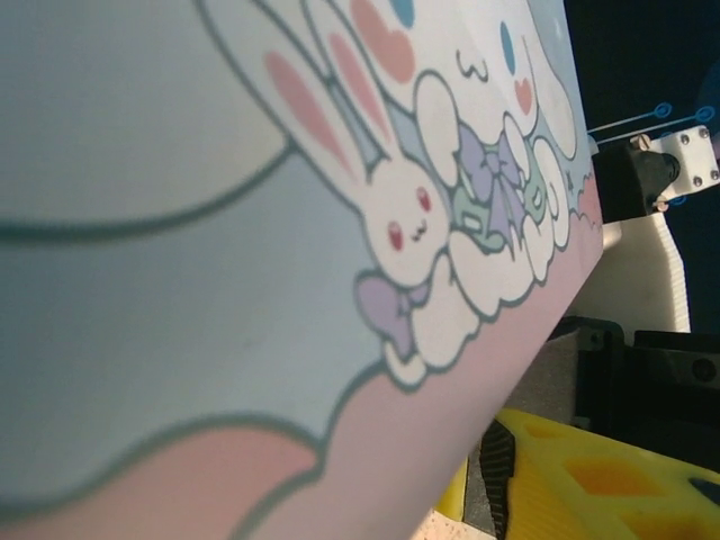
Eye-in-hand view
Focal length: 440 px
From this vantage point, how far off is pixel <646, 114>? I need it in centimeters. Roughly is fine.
Depth: 55 centimeters.
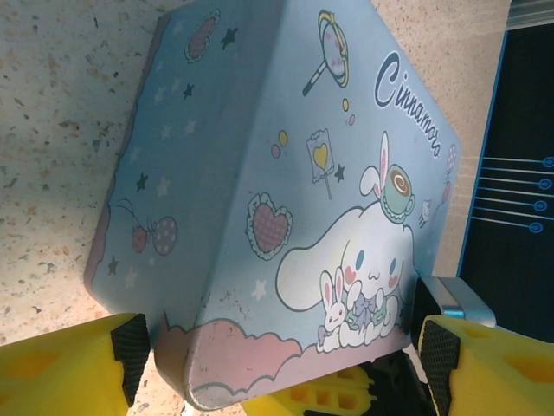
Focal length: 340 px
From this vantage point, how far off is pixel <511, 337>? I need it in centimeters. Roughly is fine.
Depth: 7 centimeters.
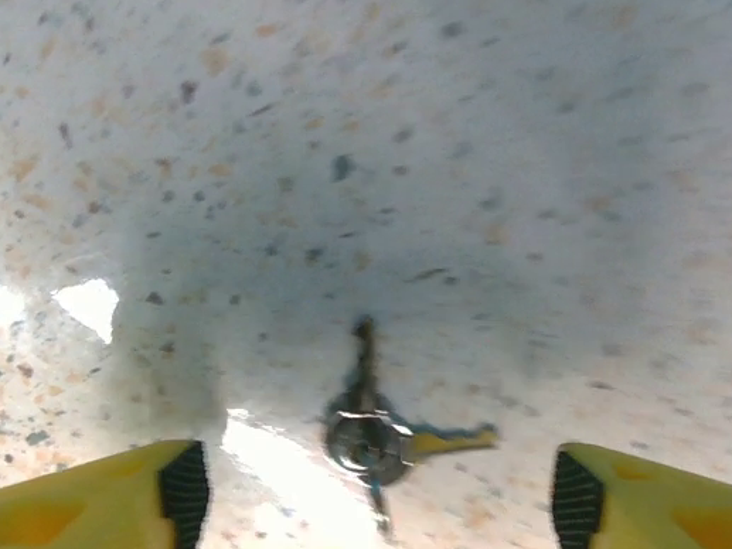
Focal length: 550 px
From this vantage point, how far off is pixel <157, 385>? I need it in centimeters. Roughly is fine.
Depth: 10 centimeters.
